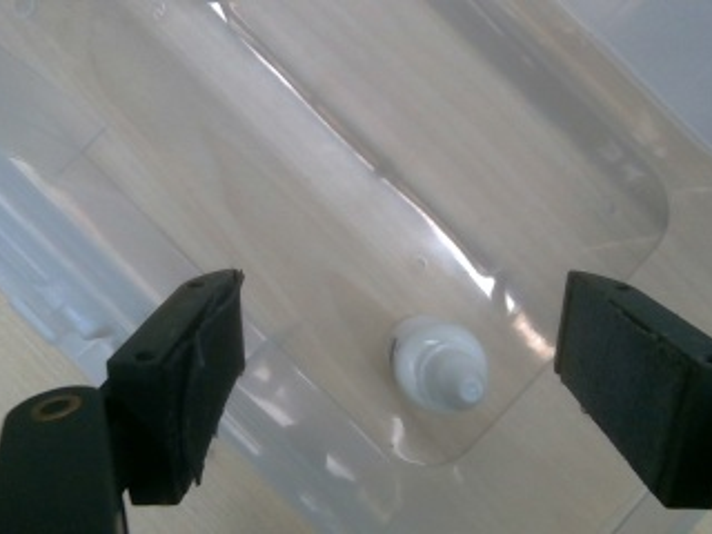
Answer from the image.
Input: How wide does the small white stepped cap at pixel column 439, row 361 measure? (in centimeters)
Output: The width of the small white stepped cap at pixel column 439, row 361 is 4.1 cm.
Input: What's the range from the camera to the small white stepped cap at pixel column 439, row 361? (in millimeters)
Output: Looking through the camera, the small white stepped cap at pixel column 439, row 361 is about 195 mm away.
